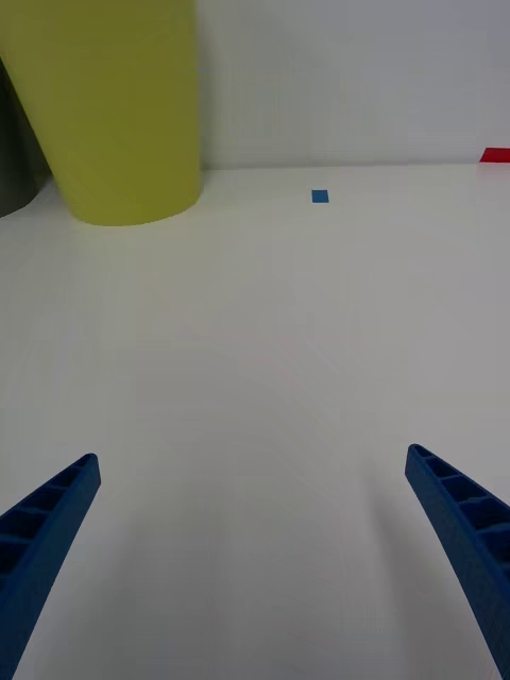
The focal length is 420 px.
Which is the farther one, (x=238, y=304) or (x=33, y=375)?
(x=238, y=304)

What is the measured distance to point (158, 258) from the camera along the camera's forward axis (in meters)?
0.386

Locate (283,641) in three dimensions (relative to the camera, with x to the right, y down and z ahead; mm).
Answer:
(12, 112, 154)

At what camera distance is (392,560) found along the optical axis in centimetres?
17.5

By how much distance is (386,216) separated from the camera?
17.30 inches

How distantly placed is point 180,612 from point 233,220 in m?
0.368

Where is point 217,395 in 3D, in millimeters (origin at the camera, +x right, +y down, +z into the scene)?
(-20, 32, 252)

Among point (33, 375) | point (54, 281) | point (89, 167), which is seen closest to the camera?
point (33, 375)

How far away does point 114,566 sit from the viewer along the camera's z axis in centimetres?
17.8

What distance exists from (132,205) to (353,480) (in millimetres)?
355

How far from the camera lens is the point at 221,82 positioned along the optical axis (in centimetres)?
50.8

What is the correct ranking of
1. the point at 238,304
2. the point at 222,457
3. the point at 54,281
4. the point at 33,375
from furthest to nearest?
the point at 54,281 > the point at 238,304 > the point at 33,375 > the point at 222,457

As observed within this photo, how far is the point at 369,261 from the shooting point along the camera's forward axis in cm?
36.8

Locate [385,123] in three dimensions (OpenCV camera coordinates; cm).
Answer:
(17.4, -28.4, 53.6)

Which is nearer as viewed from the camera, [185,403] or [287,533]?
[287,533]

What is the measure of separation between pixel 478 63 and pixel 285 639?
0.612 m

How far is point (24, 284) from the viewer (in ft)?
1.187

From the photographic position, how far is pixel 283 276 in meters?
0.354

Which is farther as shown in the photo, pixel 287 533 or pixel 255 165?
pixel 255 165

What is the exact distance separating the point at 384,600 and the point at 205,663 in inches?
2.83

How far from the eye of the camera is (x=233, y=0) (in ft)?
1.495

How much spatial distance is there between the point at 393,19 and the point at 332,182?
18.2 centimetres

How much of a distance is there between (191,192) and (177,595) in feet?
1.354
